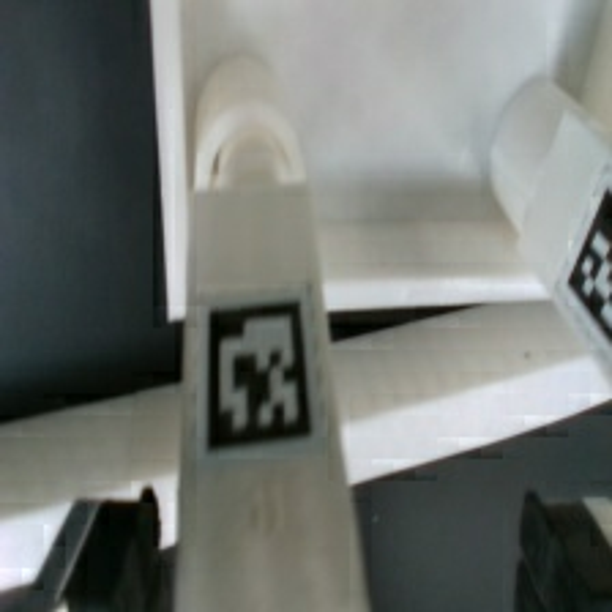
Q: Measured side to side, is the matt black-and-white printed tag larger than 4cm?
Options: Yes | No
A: No
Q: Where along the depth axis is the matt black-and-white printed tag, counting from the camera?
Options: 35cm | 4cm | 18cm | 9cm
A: 9cm
